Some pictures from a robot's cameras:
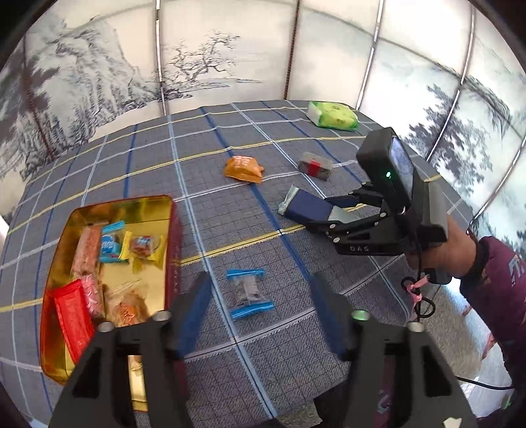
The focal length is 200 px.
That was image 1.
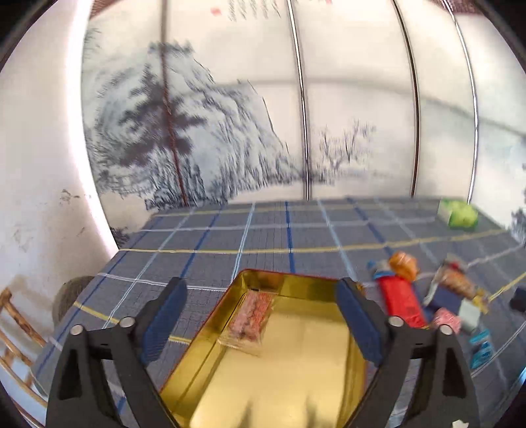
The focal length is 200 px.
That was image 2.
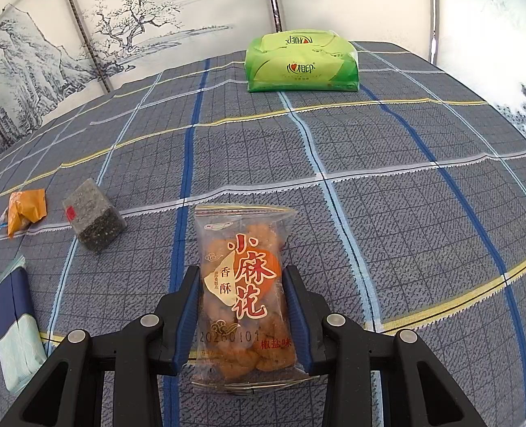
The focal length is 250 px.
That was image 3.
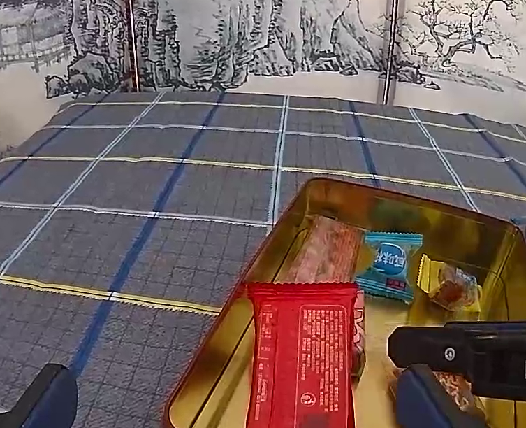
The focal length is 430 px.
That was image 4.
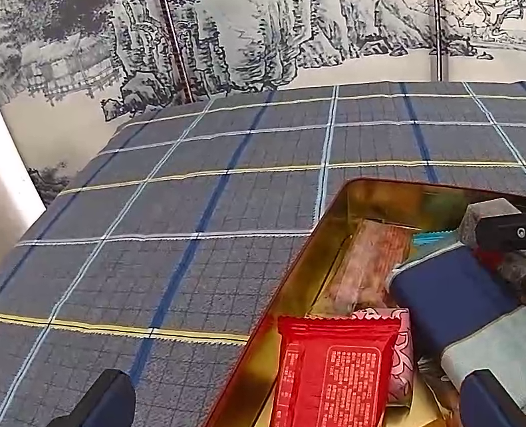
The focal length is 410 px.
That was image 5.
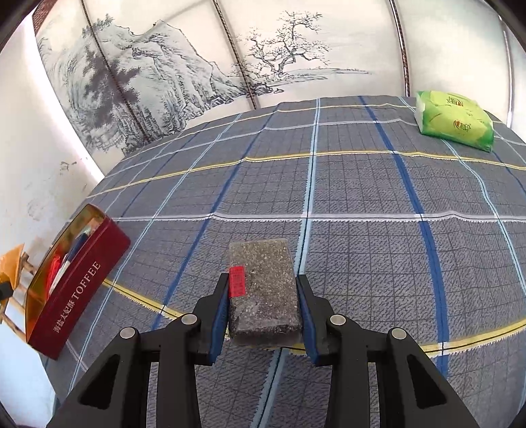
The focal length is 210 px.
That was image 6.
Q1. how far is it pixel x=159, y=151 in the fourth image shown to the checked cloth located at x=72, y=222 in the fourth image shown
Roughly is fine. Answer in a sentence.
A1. Between pixel x=159, y=151 in the fourth image shown and the checked cloth located at x=72, y=222 in the fourth image shown, the distance is 162 millimetres.

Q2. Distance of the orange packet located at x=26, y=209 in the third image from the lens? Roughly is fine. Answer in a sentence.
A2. The orange packet located at x=26, y=209 in the third image has a depth from the camera of 179 millimetres.

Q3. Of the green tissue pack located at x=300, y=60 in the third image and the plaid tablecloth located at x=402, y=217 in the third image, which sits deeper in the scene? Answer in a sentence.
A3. Comparing the green tissue pack located at x=300, y=60 in the third image with the plaid tablecloth located at x=402, y=217 in the third image, the object at greater depth is the green tissue pack.

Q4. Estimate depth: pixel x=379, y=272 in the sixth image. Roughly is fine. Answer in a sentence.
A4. Looking through the camera, pixel x=379, y=272 in the sixth image is about 126 millimetres away.

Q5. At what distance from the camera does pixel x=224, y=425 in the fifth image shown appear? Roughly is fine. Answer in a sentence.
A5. Pixel x=224, y=425 in the fifth image shown sits 164 millimetres from the camera.

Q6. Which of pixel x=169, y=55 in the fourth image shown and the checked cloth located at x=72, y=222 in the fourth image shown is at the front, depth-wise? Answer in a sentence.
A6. Looking at pixel x=169, y=55 in the fourth image shown and the checked cloth located at x=72, y=222 in the fourth image shown, what sits nearer the lens is the checked cloth located at x=72, y=222 in the fourth image shown.

